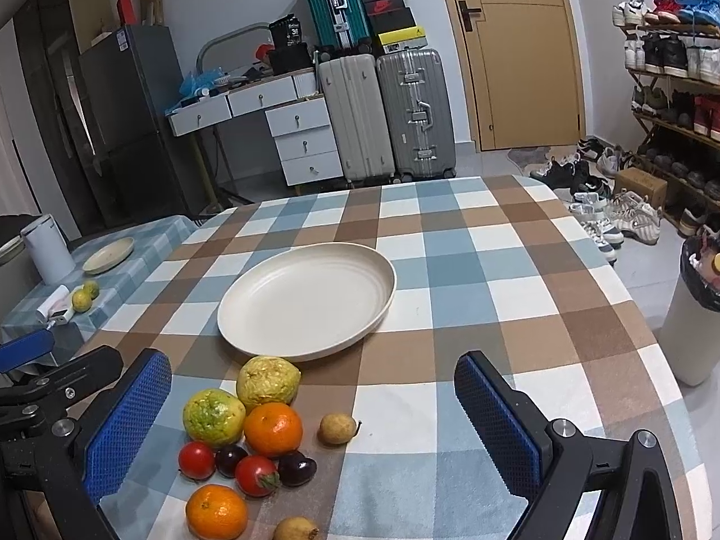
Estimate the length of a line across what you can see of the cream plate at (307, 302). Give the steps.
Real size: about 19.5 cm
Opposite edges: (220, 331), (395, 273)
Apparent size = sqrt((395 - 220)^2 + (331 - 273)^2) = 184 px
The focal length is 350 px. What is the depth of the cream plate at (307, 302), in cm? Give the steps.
Distance from the camera = focal length * real size / apparent size = 350 * 19.5 / 184 = 37.1 cm
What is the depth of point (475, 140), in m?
2.129
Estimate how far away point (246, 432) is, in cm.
22.3
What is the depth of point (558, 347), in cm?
23.8
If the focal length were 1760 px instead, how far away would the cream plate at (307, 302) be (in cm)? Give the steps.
Distance from the camera = focal length * real size / apparent size = 1760 * 19.5 / 184 = 186.5 cm
